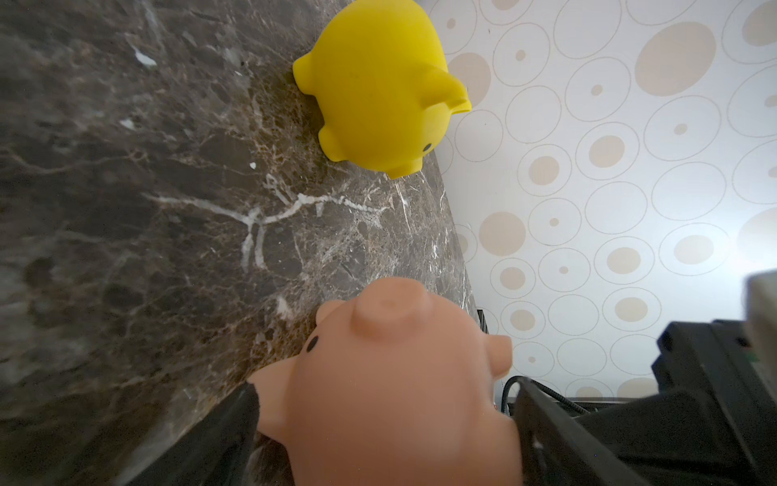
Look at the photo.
Q1. After a quarter turn clockwise of the image, which of the yellow plastic piggy bank @ (373, 69) or the peach-pink plastic piggy bank @ (376, 407) lies closer to the right edge?
A1. The yellow plastic piggy bank.

Q2. If the gripper ignored the item closer to the image's bottom edge, which of the yellow plastic piggy bank @ (373, 69) or the peach-pink plastic piggy bank @ (376, 407) would it pick?
A2. The yellow plastic piggy bank.

